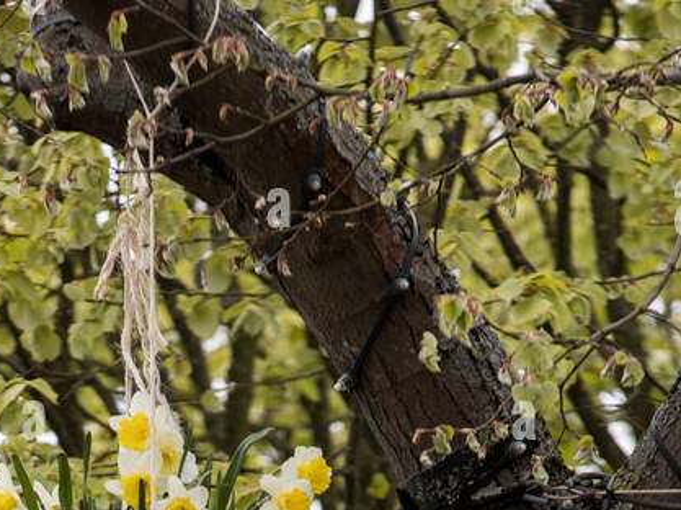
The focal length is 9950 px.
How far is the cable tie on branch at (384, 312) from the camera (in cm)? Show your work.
Edges: (416, 214), (348, 397)
Real size: about 17.5 cm
Size in pixels = sqrt((416 - 348)^2 + (397 - 214)^2) = 195 px
Depth = focal length * real size / size in pixels = 9950 * 17.5 / 195 = 892.9 cm
